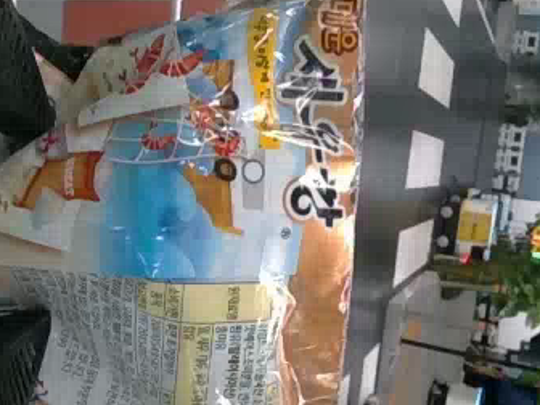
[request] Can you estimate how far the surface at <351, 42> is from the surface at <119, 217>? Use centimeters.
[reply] about 7.6 cm
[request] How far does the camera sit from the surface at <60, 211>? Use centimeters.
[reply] about 15.2 cm
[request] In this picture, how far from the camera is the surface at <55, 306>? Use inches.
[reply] about 6.2 in
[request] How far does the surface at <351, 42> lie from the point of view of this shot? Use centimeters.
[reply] about 17.0 cm
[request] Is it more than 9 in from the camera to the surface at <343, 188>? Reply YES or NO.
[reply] NO
